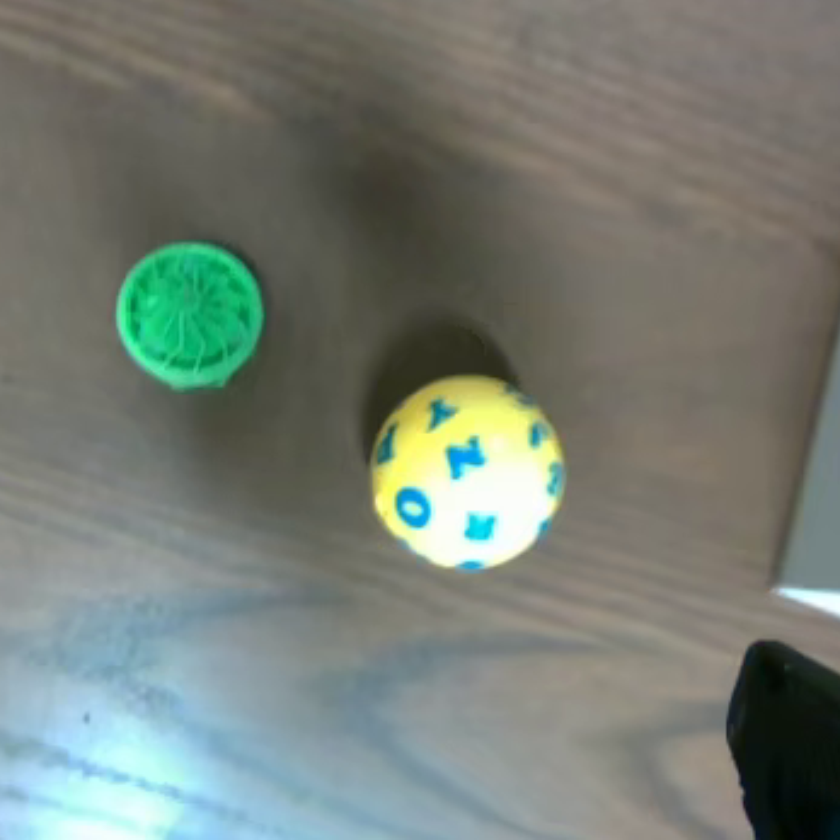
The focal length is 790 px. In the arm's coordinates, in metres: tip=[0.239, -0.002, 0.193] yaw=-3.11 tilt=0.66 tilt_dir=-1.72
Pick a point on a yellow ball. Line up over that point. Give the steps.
Yellow ball: at (465, 453)
Spot straight below the gripper: (264, 596)
Error right in the picture ~ 0.059 m
Error up in the picture ~ 0.047 m
Picture right, in the arm's axes = (cos(yaw), sin(yaw)) = (cos(-3.11), sin(-3.11)) = (-1.000, -0.032)
Picture up, in the arm's axes = (-sin(yaw), cos(yaw)) = (0.032, -1.000)
Move = error right * picture right + error up * picture up = 0.059 * (-1.000, -0.032) + 0.047 * (0.032, -1.000) = (-0.057, -0.049) m
Goal = tip + move = (0.239, -0.002) + (-0.057, -0.049) = (0.182, -0.051) m
Length of the move = sqrt((-0.057)**2 + (-0.049)**2) = 0.075 m
Already lined up (within 0.02 m)? 0.075 >= 0.02, so no
